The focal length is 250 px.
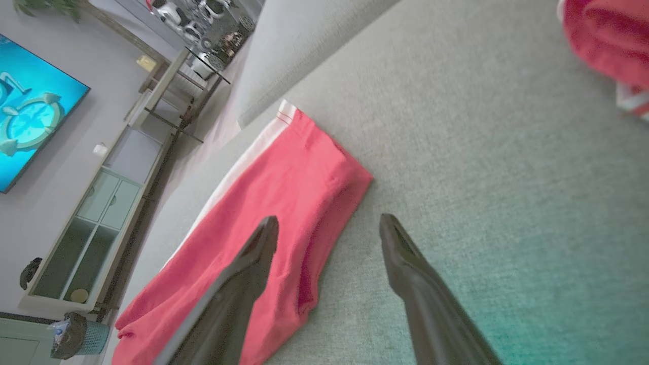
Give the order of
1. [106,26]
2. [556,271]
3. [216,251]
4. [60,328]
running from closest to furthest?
[556,271] < [216,251] < [60,328] < [106,26]

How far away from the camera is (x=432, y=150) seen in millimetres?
142

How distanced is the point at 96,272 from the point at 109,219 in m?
0.391

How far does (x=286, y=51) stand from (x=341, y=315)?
1.759 ft

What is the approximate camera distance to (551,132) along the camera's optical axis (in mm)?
107

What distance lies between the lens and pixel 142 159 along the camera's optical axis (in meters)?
2.176

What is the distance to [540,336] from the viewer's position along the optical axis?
86 mm

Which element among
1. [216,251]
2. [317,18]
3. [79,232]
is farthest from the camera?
[79,232]

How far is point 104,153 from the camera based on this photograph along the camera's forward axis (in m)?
1.929

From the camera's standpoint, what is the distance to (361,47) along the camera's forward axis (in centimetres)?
26.0

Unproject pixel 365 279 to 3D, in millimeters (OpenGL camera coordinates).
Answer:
(22, -42, -138)

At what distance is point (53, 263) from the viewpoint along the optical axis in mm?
1551

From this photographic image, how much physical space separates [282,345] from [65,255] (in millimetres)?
2268

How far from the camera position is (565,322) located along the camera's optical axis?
0.274ft

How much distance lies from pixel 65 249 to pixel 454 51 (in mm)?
2384

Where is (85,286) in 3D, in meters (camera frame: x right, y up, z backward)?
(-1.637, -0.574, -1.648)

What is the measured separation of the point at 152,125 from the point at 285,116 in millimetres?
2769

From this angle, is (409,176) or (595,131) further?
(409,176)

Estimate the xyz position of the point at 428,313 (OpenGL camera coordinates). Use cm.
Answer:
(2.7, -2.9, -6.5)

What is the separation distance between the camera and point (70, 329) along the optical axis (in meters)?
1.418

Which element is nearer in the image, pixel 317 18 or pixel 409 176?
pixel 409 176

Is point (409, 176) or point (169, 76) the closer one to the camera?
point (409, 176)

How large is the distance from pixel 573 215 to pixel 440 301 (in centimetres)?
7.3
